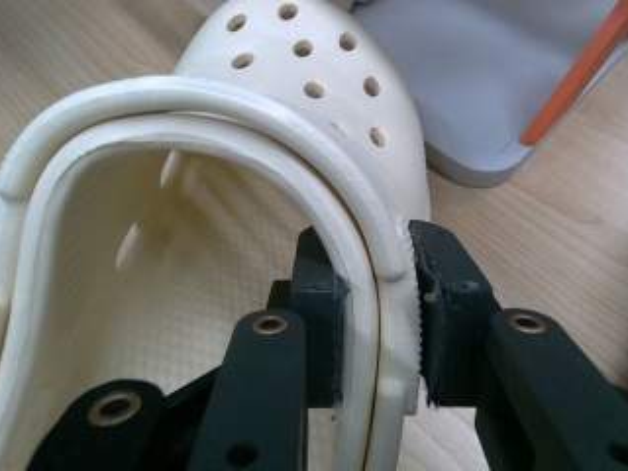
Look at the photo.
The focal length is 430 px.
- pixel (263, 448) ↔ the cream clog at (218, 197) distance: 161 millimeters.
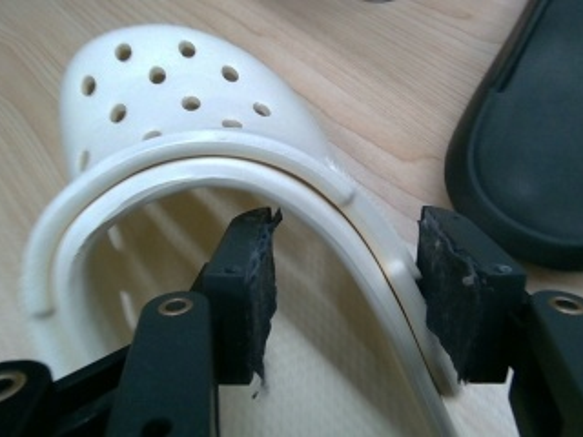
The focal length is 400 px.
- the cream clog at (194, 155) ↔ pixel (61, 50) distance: 238 millimeters.
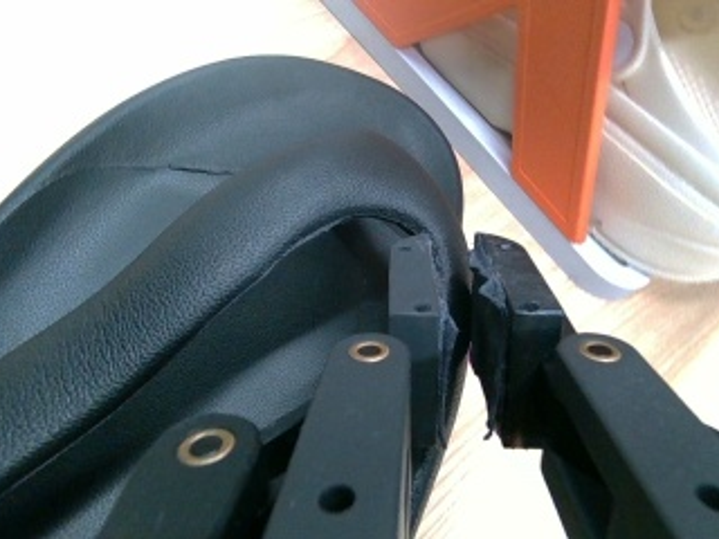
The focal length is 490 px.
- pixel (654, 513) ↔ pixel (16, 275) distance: 125 millimeters.
